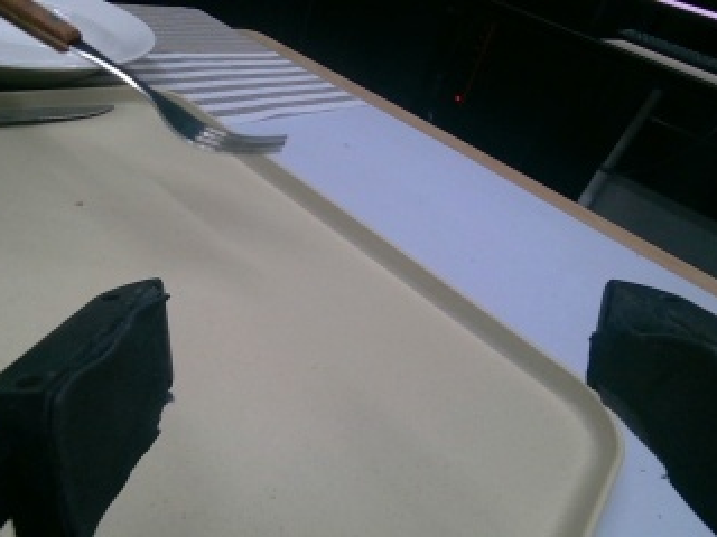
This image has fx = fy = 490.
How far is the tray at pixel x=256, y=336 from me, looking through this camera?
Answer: roughly 21.2 centimetres
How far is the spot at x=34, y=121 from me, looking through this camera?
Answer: roughly 29.0 centimetres
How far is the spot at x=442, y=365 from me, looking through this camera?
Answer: roughly 23.3 centimetres
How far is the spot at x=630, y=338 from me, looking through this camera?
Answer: roughly 8.0 centimetres
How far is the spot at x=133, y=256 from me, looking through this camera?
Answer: roughly 22.8 centimetres
